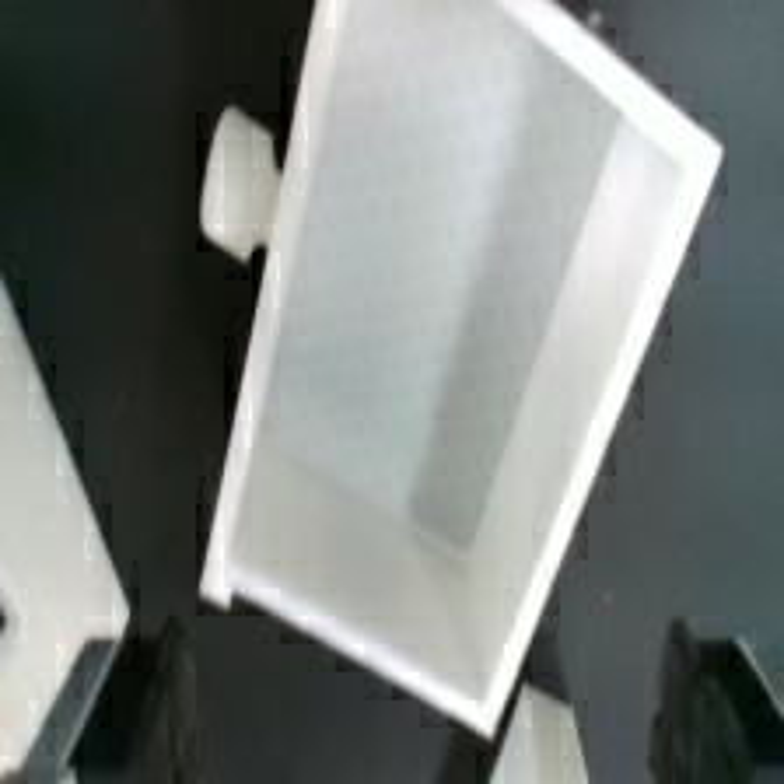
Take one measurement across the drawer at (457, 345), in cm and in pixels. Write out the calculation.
True size ≈ 8.8 cm
Endpoints: (266, 269), (621, 410)
Size in the image = √((621 − 266)² + (410 − 269)²) = 382 px
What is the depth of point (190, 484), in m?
0.188
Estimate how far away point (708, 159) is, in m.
0.121
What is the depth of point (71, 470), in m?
0.183
